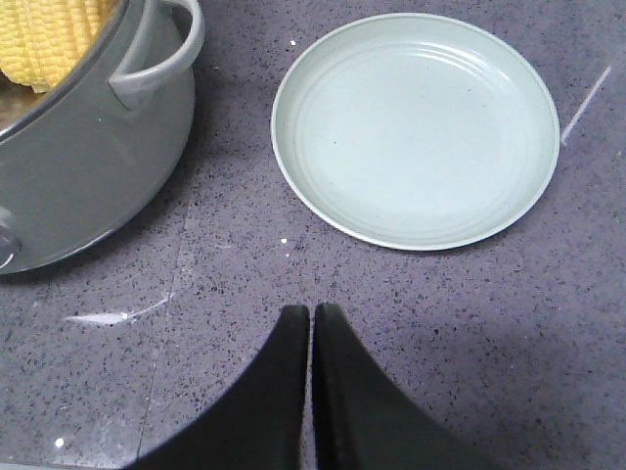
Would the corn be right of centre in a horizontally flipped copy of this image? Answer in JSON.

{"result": "yes"}

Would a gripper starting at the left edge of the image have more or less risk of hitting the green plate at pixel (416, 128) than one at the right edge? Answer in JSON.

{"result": "less"}

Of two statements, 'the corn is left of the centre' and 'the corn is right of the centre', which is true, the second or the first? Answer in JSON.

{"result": "the first"}

